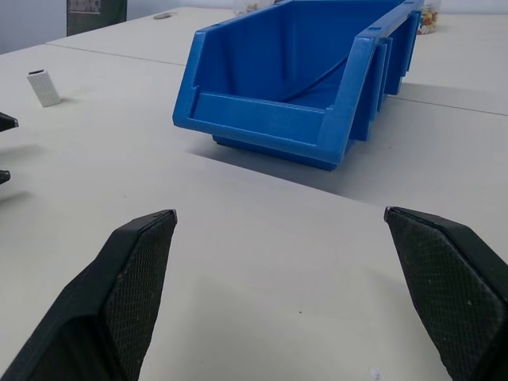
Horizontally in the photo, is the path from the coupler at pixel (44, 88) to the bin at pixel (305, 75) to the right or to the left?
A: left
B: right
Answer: B
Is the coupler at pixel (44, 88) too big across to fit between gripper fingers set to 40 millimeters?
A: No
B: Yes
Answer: A
